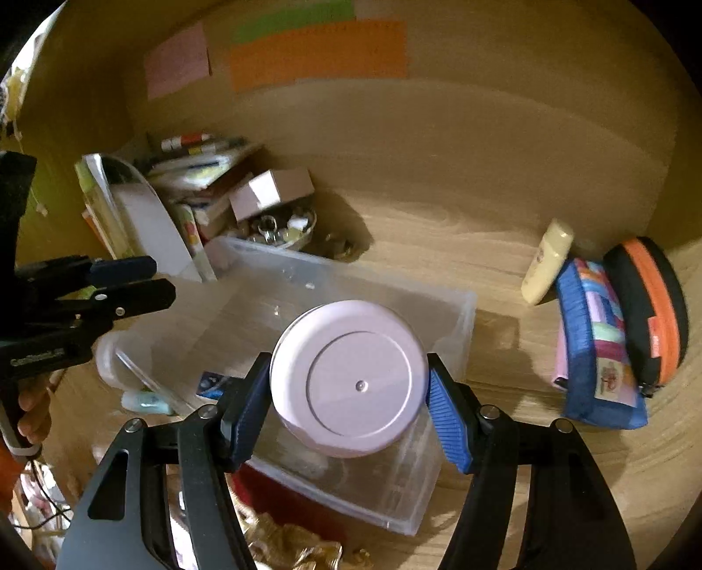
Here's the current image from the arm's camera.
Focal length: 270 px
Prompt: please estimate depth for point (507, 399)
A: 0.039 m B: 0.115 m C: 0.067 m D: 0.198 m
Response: D

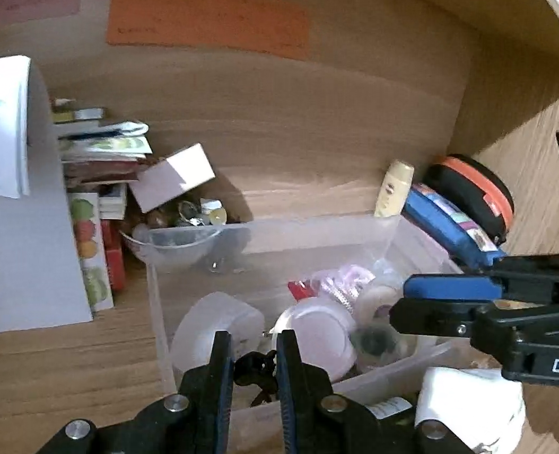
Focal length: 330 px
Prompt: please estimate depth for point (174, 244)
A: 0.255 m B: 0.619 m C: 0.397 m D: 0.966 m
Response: A

